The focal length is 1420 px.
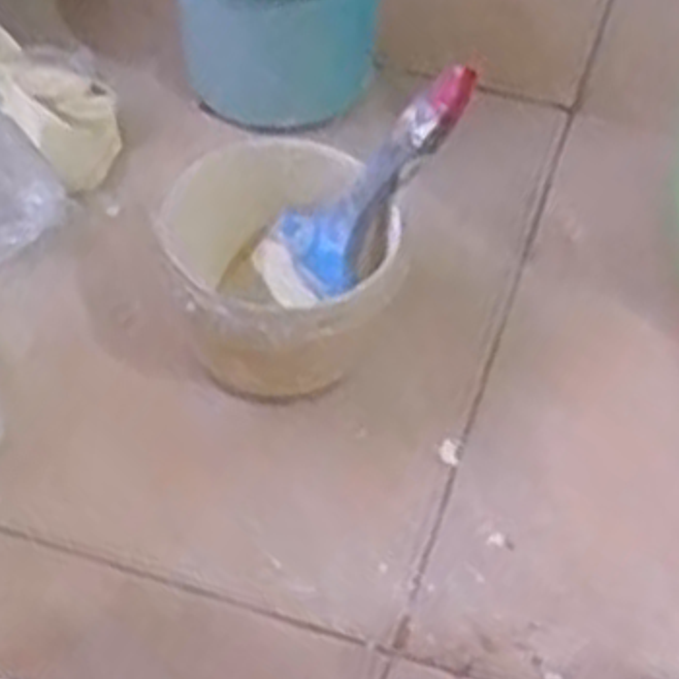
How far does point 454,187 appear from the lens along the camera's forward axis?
2.734 ft

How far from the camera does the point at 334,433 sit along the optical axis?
717 mm

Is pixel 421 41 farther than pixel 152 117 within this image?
Yes

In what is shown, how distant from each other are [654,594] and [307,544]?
0.537 feet

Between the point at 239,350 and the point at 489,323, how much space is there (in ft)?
0.547

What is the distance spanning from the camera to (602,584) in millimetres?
670

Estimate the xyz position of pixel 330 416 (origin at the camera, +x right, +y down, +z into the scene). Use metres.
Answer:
(-0.005, 0.039, 0.721)

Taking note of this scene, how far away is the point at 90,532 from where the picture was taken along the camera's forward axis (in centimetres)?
67.8

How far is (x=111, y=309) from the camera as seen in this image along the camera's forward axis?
780 mm

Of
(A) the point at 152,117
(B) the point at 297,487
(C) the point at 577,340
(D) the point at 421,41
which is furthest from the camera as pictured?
(D) the point at 421,41

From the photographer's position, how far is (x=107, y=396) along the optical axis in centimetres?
72.7

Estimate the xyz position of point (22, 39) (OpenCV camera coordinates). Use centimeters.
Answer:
(-19.0, -17.9, 85.1)

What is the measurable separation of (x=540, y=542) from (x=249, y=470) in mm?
145

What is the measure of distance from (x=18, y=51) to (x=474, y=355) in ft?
1.064

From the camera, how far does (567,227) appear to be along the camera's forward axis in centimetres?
80.7

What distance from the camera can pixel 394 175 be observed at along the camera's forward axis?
0.706 metres

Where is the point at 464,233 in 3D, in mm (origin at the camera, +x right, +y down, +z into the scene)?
(71, -60, 822)

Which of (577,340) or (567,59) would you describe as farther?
(567,59)

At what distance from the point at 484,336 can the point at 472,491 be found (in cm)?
10.6

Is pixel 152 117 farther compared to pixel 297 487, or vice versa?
pixel 152 117

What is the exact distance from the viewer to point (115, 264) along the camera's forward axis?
0.803 meters

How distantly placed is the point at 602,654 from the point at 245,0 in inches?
15.83

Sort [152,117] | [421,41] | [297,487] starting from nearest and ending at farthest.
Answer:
[297,487], [152,117], [421,41]
